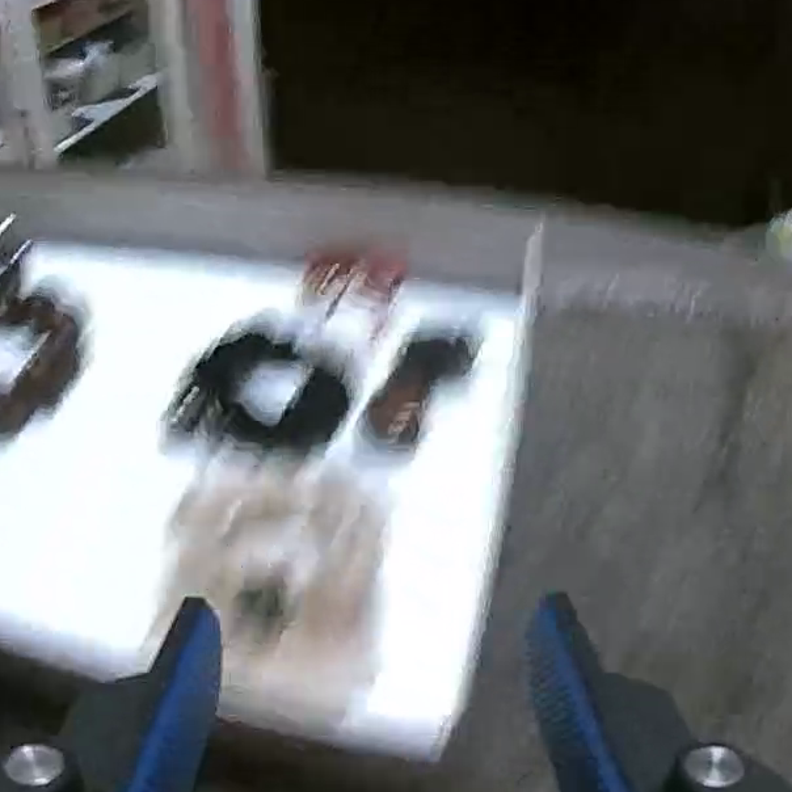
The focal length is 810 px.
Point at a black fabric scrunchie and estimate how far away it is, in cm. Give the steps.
Pixel: (210, 407)
Endpoints: (186, 376), (350, 405)
Span in pixels = sqrt((350 - 186)^2 + (405 - 376)^2) = 167 px
Physical span: about 6.5 cm
Depth = focal length * physical span / span in pixels = 810 * 6.5 / 167 = 31.5 cm
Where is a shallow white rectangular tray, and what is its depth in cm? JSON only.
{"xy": [36, 543], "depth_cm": 26.1}
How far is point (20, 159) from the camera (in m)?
1.698
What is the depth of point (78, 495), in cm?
27.9
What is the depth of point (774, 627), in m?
0.233
